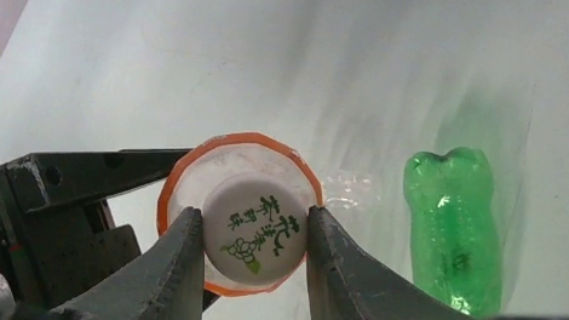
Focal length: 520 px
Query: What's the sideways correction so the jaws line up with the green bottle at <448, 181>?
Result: Right: 13.0 cm.
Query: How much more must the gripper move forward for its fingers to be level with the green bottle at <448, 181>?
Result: 13.1 cm.
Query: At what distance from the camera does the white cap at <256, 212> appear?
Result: 13.7 cm.
